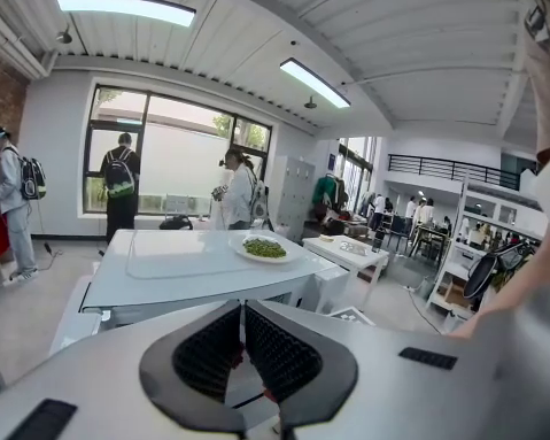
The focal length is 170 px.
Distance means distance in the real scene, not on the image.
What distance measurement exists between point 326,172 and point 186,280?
527.0cm

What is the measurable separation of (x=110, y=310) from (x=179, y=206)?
9.271ft

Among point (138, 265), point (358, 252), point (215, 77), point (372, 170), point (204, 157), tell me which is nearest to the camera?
point (138, 265)

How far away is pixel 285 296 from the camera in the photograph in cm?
31.4

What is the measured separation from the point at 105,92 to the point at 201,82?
169.7 cm

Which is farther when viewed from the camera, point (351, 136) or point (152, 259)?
point (351, 136)

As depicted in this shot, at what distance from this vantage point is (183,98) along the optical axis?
2.481 m

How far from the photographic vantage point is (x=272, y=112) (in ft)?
10.859

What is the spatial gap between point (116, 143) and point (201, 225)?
2081 mm

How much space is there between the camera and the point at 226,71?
2168 millimetres

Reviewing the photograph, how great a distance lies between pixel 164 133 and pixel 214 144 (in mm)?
974

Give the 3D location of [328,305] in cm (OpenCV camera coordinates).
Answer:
(11.3, 17.1, 33.5)

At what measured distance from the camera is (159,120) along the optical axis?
2.378 m

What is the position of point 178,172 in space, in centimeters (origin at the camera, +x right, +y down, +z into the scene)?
(-177.1, -88.9, 284.7)

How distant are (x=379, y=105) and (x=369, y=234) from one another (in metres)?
3.711

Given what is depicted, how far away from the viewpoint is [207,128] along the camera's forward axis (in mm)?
2969

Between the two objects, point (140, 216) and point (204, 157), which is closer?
point (140, 216)

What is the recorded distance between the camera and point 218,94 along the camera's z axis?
2579 mm

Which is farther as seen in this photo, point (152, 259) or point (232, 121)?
point (232, 121)

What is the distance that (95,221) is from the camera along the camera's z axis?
74.90 inches

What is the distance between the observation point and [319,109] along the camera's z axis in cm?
320.6

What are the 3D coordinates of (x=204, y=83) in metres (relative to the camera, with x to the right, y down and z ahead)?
(-1.110, -2.363, 2.347)

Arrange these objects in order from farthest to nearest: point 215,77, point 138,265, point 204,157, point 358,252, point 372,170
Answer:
1. point 372,170
2. point 204,157
3. point 215,77
4. point 358,252
5. point 138,265
